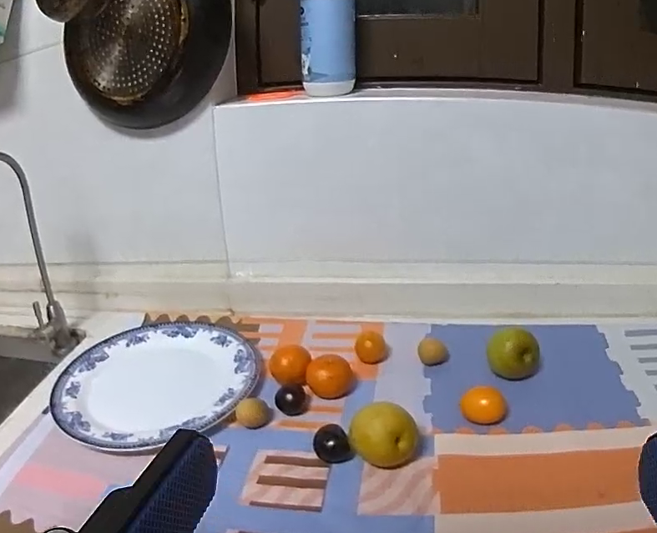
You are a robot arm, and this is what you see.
- Any idea how far the point at (89, 348) is from the point at (207, 246) (mm)? Leave out the unit.
= 192
- How far is the point at (384, 490) from me, looking through this camera (mm)? Leave out the unit.
= 339
- How far is the point at (89, 348) from where the picture was taken (mm)? Leave out the unit.
= 570
- In three-dimensional space, how far apart are the point at (176, 304) and the point at (537, 223) (mm)? Leave out the unit.
= 445
- So how far away from us is the point at (176, 304) in this picture (mm)? Leave out the unit.
= 635
- Of the two, the point at (207, 246) and the point at (306, 12), which one is farther back?
= point at (207, 246)
- Compared with the point at (629, 374), is the point at (537, 223) closer to the camera? True or false?
= false
